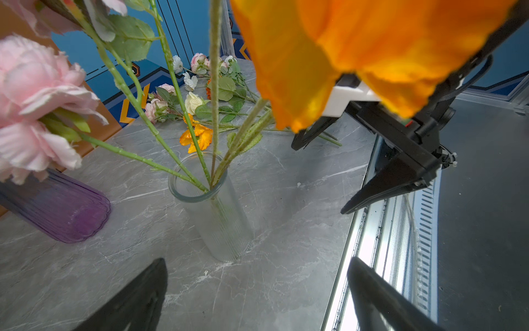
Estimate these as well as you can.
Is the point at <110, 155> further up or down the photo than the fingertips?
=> Up
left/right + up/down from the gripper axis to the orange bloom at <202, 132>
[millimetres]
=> Left: 108 millimetres; down: 32 millimetres
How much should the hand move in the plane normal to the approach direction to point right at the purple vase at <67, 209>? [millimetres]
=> Left: 355 millimetres; down: 143 millimetres
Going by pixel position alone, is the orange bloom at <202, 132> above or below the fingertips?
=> Above
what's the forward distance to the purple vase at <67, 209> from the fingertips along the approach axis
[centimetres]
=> 21.6 centimetres
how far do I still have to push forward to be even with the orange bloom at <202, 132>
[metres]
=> 0.305 metres
